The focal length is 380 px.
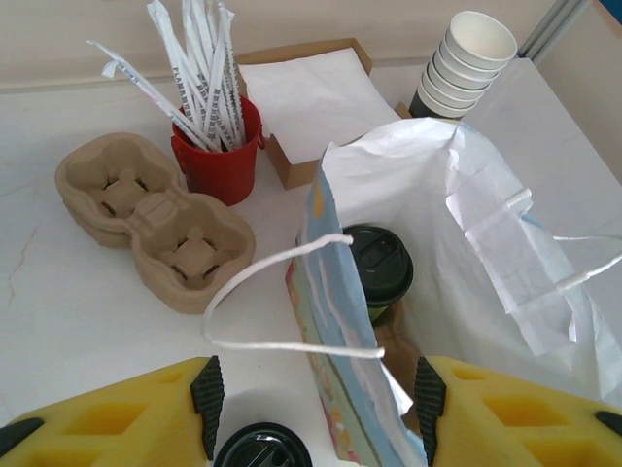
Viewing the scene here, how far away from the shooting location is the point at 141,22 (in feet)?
1.717

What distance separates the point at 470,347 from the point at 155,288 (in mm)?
300

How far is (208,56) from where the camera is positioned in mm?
408

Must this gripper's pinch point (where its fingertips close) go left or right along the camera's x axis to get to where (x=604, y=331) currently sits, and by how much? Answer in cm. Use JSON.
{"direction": "right", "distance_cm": 16.9}

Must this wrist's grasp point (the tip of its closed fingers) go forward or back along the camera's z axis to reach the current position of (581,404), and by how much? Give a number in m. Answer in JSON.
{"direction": "back", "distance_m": 0.028}

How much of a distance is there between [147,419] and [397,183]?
317 mm

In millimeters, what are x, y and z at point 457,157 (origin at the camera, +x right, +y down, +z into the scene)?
(112, -58, 294)

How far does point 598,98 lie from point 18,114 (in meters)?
0.969

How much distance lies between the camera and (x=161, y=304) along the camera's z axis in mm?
437

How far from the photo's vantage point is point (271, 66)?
1.892 ft

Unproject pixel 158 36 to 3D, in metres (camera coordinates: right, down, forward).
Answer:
(-0.221, -0.284, 0.547)

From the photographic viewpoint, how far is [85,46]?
0.528m

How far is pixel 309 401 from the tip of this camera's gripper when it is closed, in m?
0.358

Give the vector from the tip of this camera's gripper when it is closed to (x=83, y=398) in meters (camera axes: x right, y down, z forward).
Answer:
(-0.044, -0.004, -0.023)

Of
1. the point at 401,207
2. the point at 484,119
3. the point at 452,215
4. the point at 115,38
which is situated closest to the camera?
the point at 452,215

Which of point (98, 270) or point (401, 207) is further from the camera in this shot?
point (98, 270)

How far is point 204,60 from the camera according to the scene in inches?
16.17

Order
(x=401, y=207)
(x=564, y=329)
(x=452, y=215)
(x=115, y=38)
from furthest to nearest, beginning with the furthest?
1. (x=115, y=38)
2. (x=401, y=207)
3. (x=452, y=215)
4. (x=564, y=329)

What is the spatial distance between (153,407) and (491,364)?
0.312 metres

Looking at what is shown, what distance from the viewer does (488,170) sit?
0.276 metres

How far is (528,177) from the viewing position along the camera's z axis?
0.633 metres

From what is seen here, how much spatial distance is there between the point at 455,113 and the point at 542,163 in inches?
9.54

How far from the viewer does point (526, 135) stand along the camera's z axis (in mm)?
680

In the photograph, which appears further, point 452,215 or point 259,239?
point 259,239

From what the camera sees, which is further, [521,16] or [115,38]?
[521,16]

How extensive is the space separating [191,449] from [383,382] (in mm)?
148

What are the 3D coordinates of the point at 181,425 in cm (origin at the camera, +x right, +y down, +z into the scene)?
(-2.3, 3.5, 6.8)
